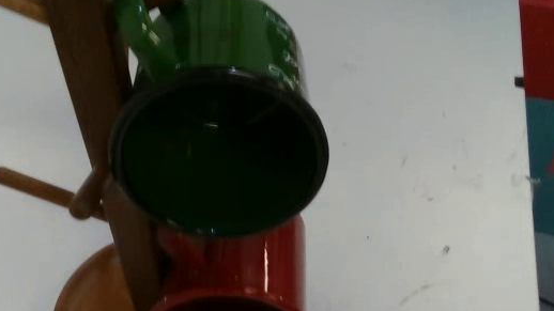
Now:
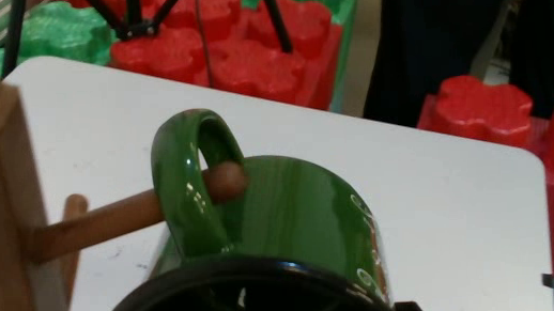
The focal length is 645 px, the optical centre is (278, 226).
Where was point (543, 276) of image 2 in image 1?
[516, 79]
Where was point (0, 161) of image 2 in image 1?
out of view
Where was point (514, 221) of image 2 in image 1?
[490, 34]
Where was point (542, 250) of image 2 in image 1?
[515, 57]
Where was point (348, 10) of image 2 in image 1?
out of view
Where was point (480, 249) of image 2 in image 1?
[459, 62]
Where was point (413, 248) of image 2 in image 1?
[399, 67]
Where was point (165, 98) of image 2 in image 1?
out of view
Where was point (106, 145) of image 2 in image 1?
out of view
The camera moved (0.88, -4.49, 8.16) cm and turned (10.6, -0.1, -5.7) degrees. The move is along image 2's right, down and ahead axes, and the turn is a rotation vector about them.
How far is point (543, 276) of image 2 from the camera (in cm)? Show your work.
Same point in image 1: (516, 79)
Lens distortion: small
Without the rotation = (516, 79) rotated by (-10.6, 0.1, 5.7) degrees = (520, 224)
Parallax in y = 224 - 276 = -52 px
Pixels from centre = 224 - 226 = -2 px
Depth = (focal length × move down - pixels from centre × move ahead) / parallax = (645 × (-4.49) - (-2) × 8.16) / (-52) = (-2896.05 - (-16.32)) / (-52) = -2879.73 / (-52) = 55.4 cm
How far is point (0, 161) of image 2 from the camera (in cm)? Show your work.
Same point in image 1: out of view, so can't triangulate
Depth by eye ≈ 14.8 cm
